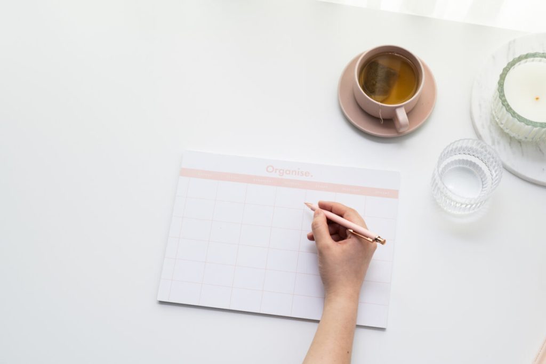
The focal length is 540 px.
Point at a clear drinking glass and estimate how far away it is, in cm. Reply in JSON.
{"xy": [465, 176], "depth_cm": 72.5}
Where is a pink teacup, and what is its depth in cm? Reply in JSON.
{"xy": [385, 107], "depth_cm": 70.1}
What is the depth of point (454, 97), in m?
0.75
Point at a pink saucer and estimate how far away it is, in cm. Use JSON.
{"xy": [387, 123], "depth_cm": 73.7}
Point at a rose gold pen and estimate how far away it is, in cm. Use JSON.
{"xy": [350, 225], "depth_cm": 67.4}
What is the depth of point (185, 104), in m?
0.77
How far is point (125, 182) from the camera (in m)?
0.75
